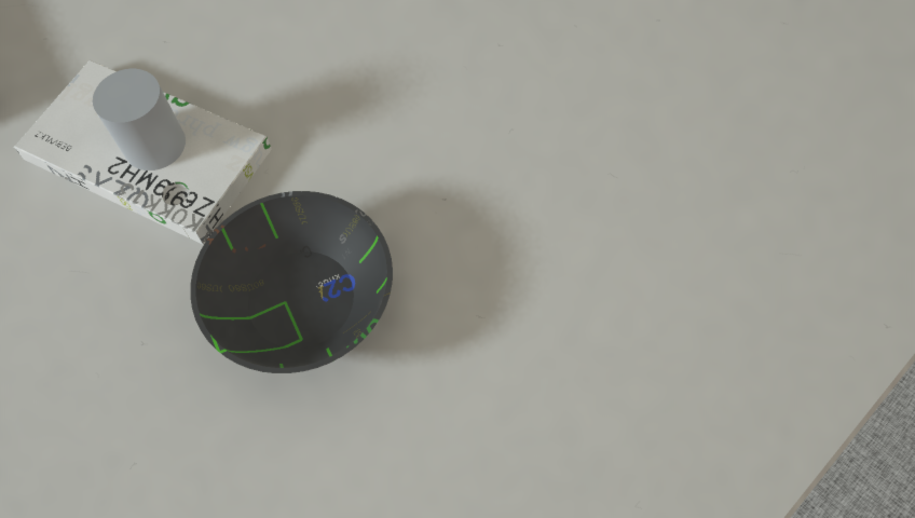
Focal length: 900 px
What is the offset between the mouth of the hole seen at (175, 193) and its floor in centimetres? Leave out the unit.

0.5

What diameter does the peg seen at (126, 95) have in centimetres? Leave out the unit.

2.9

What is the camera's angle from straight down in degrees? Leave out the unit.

27

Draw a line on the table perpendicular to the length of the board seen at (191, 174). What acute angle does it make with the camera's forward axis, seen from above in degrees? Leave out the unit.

27

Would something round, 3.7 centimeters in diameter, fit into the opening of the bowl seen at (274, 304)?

Yes.

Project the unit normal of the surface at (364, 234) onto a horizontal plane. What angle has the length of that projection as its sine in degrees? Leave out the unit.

57

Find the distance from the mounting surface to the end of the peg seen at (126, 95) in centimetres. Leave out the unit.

3.7

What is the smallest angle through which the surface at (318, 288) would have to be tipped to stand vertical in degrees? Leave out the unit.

90

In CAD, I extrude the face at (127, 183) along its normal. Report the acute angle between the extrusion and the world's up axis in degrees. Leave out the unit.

0

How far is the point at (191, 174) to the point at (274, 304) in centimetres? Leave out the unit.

7.7

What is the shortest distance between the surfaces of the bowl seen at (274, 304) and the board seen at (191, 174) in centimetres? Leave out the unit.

2.1

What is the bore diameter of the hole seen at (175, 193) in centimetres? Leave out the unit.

1.2

